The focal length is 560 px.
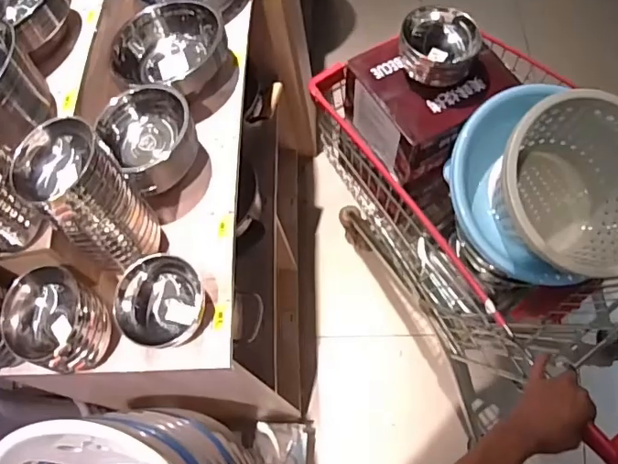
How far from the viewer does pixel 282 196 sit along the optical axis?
157.3cm

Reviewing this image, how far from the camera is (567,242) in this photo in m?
0.890

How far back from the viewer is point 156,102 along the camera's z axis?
77.2cm

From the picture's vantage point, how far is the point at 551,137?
839 millimetres

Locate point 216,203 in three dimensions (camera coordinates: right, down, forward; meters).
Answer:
(-0.139, -0.045, 0.842)

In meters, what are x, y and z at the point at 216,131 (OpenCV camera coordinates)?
(-0.150, -0.165, 0.895)

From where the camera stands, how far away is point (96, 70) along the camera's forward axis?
0.859 m

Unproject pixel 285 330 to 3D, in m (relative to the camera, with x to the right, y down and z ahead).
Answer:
(-0.061, 0.247, 1.404)

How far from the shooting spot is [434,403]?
1.407 m

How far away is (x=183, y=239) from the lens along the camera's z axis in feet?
2.713

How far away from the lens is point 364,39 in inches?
81.43

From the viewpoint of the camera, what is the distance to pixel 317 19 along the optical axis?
195.2 centimetres
